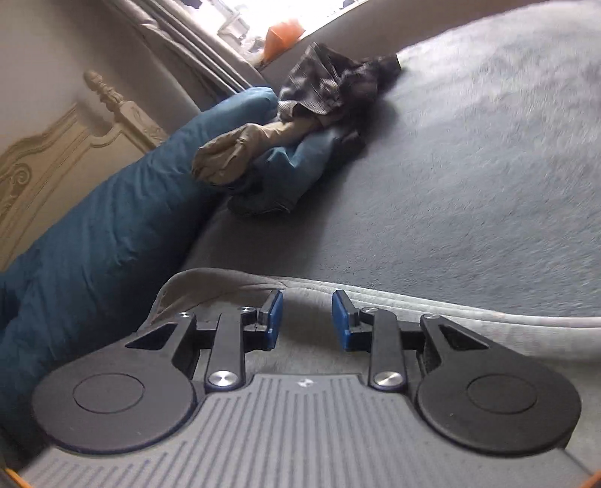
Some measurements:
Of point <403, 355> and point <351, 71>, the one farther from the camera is point <351, 71>.
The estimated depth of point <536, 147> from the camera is 18.5 centimetres.
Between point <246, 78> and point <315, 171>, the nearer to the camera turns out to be point <315, 171>.
